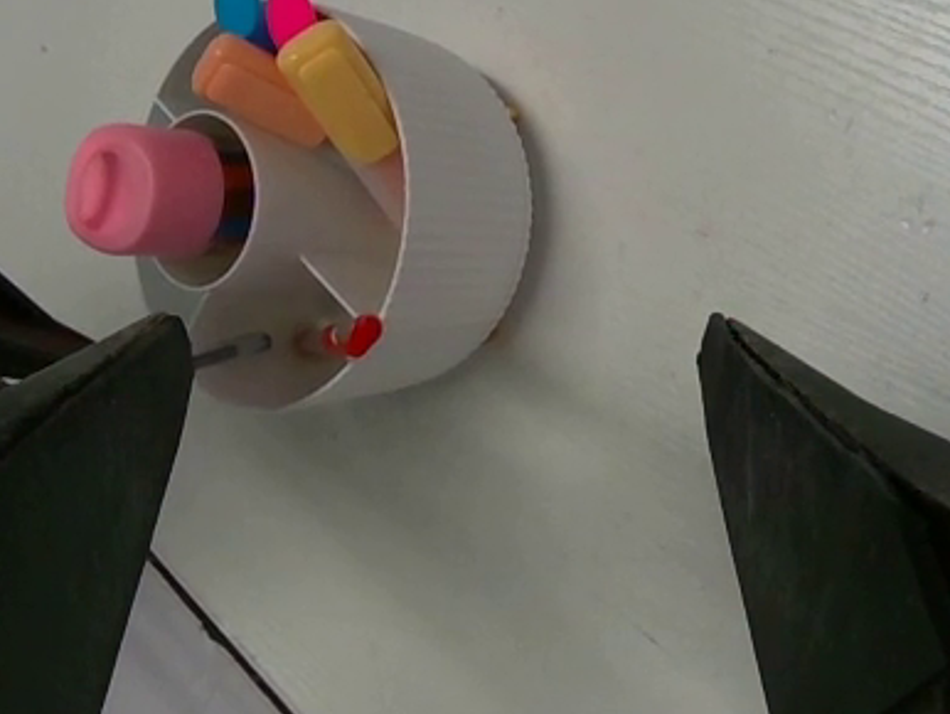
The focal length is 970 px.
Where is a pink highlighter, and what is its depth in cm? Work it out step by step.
Pixel: (148, 185)
Edge pixels: (69, 182), (230, 201)
Size in pixels = √((230 − 69)² + (201 − 182)²) = 162 px
Physical size ≈ 5.0 cm
Depth = focal length × physical size ÷ size in pixels = 970 × 5.0 ÷ 162 = 29.9 cm
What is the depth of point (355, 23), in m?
0.333
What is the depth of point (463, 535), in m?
0.405
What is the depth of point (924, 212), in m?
0.304
